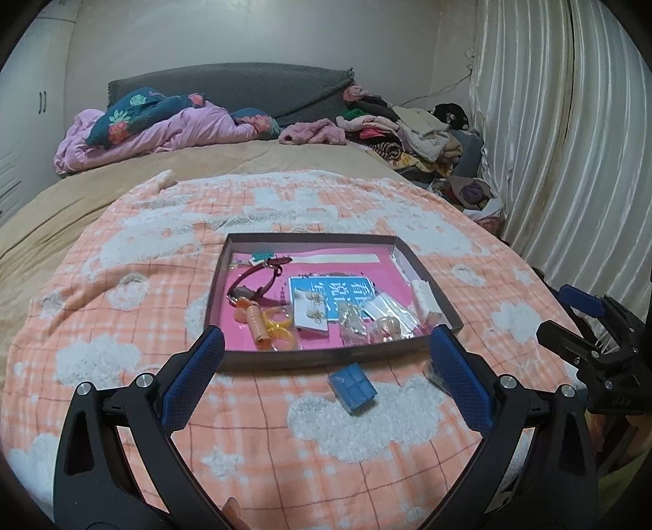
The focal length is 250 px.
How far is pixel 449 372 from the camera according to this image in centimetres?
8.5

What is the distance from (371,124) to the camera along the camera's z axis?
5.022ft

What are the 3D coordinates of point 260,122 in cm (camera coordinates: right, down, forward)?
(-39.9, -83.6, 133.7)

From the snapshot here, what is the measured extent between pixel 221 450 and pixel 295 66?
2.35 meters

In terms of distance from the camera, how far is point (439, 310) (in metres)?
0.29

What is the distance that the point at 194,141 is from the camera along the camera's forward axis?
3.833 ft

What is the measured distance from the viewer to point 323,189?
0.73m

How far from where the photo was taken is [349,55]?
5.545 ft

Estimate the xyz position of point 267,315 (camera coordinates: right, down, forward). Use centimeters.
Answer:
(-6.9, 6.6, 28.7)

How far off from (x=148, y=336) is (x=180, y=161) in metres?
0.97

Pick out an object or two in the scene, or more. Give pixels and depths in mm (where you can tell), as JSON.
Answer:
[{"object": "orange coiled band", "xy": [258, 322]}, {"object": "yellow ring", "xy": [282, 324]}, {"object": "orange-and-white checked blanket", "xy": [122, 285], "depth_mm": 289}, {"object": "dark red strap", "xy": [261, 281]}, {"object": "small blue case", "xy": [353, 387], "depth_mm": 219}, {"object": "shallow box", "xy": [428, 285], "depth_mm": 335}]

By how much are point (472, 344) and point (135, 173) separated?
48.08 inches

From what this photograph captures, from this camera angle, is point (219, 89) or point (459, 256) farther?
point (219, 89)

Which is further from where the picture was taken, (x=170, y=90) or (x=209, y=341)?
(x=170, y=90)

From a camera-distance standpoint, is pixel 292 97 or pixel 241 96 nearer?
pixel 241 96

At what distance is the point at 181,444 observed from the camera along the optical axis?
15.4 centimetres

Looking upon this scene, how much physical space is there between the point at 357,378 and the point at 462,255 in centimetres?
40.4

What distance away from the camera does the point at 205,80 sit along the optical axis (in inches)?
56.62
